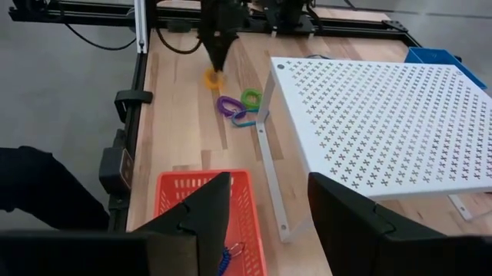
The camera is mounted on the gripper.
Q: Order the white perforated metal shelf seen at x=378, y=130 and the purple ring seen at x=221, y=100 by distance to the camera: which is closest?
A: the white perforated metal shelf
